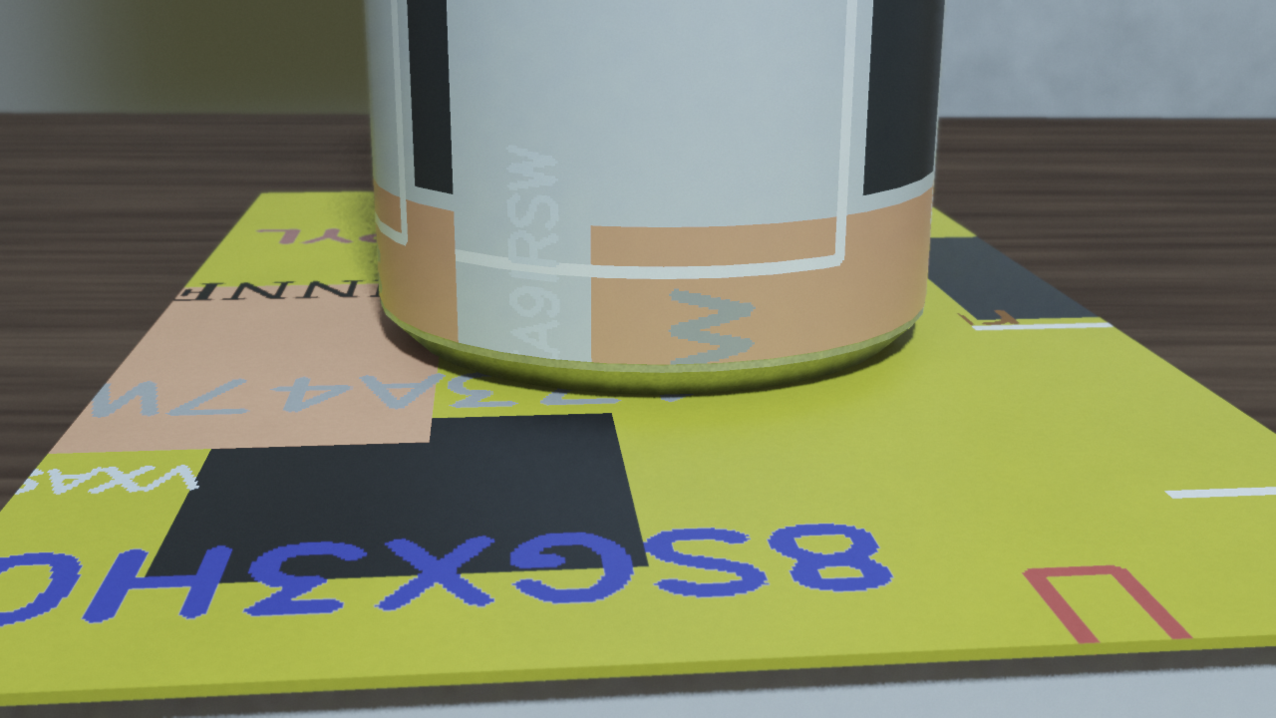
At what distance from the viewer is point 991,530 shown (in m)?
0.128

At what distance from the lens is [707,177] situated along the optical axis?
0.501ft

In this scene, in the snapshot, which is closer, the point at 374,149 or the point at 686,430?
the point at 686,430

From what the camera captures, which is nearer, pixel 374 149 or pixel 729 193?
pixel 729 193

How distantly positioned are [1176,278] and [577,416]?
6.45 inches

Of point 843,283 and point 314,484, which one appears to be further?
point 843,283

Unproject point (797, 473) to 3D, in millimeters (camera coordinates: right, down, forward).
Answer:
(16, 11, 141)

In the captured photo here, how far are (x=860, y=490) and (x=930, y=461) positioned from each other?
11 mm

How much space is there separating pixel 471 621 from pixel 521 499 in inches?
0.97

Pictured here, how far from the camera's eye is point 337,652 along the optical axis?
0.350ft

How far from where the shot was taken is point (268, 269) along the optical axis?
0.221 m

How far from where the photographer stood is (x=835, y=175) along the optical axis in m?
0.158

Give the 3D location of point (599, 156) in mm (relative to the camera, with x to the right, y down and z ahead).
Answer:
(-4, -22, 152)

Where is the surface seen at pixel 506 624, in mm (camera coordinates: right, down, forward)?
(-10, 21, 111)

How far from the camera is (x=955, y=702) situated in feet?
0.365

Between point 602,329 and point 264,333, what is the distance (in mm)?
54

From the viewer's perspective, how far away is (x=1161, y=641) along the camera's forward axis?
0.358 feet

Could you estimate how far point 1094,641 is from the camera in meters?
0.109

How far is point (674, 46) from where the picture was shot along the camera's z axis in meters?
0.148

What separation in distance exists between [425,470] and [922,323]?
0.267 feet

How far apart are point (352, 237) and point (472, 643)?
5.76 inches
